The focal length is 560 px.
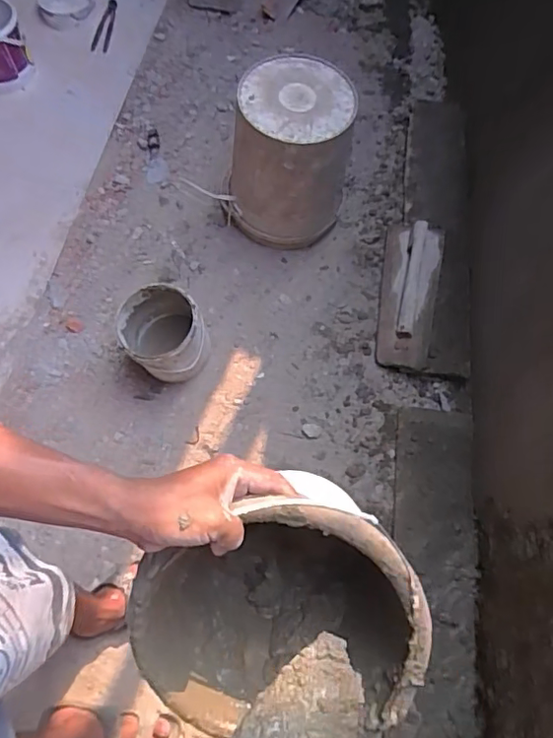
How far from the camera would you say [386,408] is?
129.1 cm

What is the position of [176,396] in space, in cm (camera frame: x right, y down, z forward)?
(-23.4, 6.5, 131.3)

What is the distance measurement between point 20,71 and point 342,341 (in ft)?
3.729

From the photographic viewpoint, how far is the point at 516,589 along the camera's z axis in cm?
97.5

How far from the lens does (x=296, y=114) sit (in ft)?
3.729

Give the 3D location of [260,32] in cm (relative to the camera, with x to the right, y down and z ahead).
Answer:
(-4.6, -97.9, 161.0)

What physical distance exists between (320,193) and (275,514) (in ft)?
3.227

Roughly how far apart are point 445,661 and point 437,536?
235 mm

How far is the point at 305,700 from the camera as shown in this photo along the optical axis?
1.102ft

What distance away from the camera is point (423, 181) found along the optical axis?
1449 millimetres

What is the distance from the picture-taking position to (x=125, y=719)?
1.047 metres

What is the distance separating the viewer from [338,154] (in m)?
1.217

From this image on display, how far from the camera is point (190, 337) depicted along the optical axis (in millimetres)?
1155

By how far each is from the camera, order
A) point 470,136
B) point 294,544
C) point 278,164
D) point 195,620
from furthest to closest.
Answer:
point 470,136 > point 278,164 > point 294,544 > point 195,620

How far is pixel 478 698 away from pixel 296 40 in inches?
64.52

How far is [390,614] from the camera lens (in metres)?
0.579

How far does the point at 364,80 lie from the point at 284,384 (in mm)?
893

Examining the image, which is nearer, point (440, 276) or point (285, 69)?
point (285, 69)

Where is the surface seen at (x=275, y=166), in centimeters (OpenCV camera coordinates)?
(-0.2, -43.4, 118.7)

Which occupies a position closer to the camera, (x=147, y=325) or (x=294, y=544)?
(x=294, y=544)

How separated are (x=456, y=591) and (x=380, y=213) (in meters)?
0.922

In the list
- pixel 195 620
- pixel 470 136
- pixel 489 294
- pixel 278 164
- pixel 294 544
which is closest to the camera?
pixel 195 620

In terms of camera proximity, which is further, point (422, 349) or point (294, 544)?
point (422, 349)
